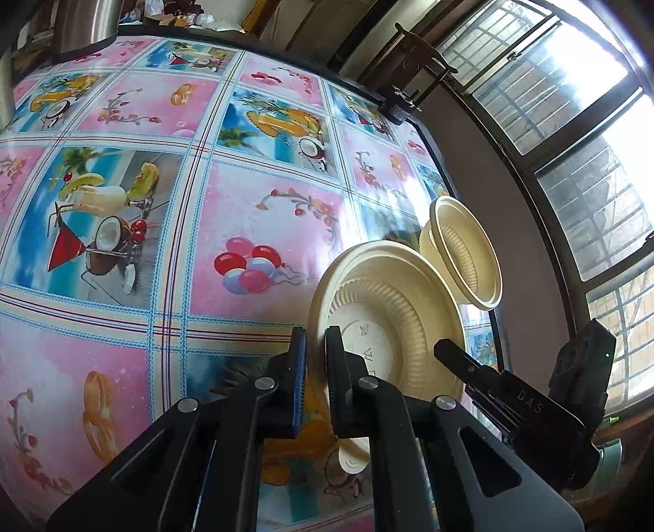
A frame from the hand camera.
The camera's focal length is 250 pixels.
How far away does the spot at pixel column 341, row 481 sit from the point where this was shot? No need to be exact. Roughly 13 cm from the viewpoint.
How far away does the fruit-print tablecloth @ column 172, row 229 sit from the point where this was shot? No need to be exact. Roughly 14 cm from the viewpoint.
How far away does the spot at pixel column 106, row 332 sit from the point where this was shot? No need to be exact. Roughly 10 cm from the viewpoint.
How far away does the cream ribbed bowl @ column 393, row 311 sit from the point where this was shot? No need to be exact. Roughly 20 cm from the viewpoint.
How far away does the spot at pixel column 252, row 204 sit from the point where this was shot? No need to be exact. Roughly 18 cm from the viewpoint.
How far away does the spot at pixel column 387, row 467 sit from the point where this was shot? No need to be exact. Roughly 4 cm from the viewpoint.
